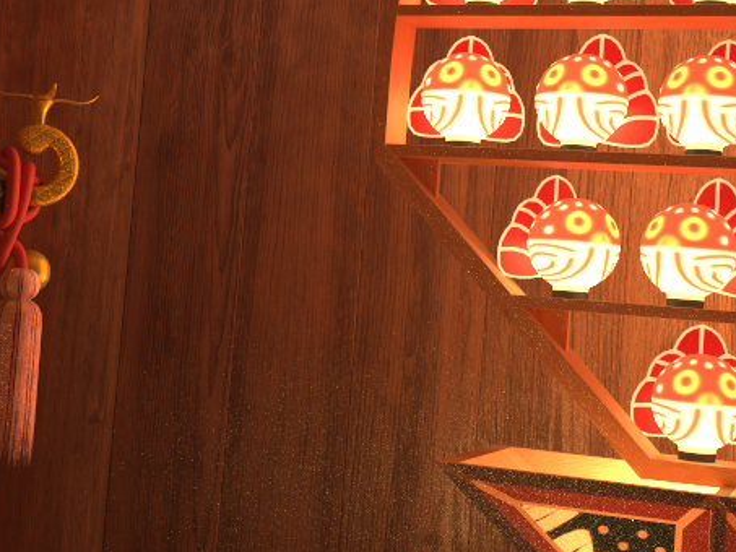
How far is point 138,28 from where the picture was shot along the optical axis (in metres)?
3.06

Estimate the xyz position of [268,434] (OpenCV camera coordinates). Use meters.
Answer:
(-0.20, 0.32, 2.96)

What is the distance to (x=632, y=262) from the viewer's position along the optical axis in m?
2.73

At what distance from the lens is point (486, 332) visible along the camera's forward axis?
111 inches

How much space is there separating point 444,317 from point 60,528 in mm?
886

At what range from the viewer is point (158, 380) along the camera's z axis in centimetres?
305

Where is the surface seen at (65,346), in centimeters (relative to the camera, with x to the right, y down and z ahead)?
(-61, 14, 288)

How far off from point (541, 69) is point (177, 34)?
807 mm

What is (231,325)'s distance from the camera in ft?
9.85

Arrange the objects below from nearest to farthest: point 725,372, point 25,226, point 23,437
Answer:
point 23,437, point 725,372, point 25,226

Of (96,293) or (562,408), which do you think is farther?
(96,293)

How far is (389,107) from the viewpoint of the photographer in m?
2.24

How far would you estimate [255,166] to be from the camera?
9.84 ft

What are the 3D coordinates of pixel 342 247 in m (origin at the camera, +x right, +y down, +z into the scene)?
(-0.05, -0.06, 2.93)

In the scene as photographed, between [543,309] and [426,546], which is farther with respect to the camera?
[426,546]

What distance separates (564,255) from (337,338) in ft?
2.89

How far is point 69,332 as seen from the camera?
2886 mm

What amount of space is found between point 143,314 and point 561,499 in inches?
52.2

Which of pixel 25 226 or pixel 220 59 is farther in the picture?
pixel 220 59

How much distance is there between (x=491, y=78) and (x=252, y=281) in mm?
953

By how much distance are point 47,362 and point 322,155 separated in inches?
27.3

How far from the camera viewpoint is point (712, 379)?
2063mm

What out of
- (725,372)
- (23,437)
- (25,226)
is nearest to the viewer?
(23,437)
